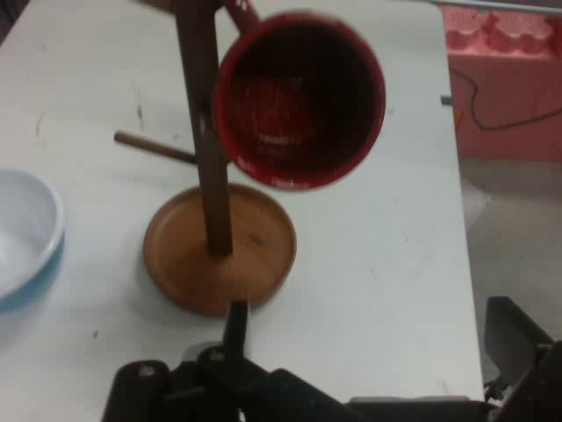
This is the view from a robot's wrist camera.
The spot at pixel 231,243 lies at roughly 500 millimetres from the camera.
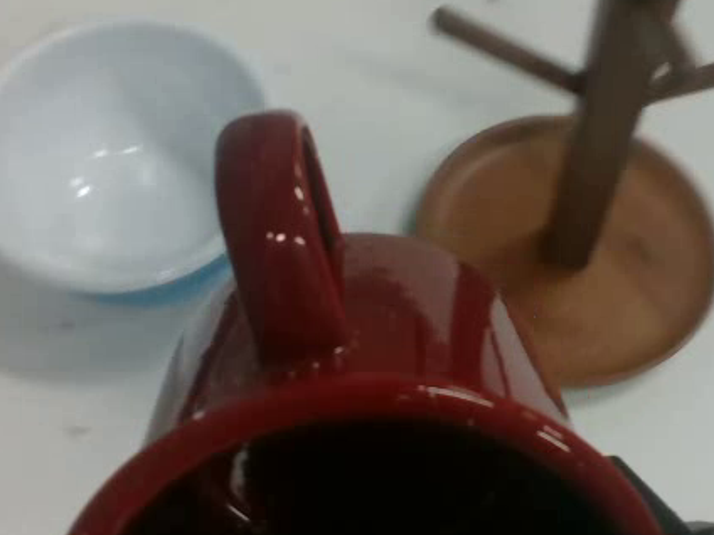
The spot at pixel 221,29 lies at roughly 585 millimetres from the camera.
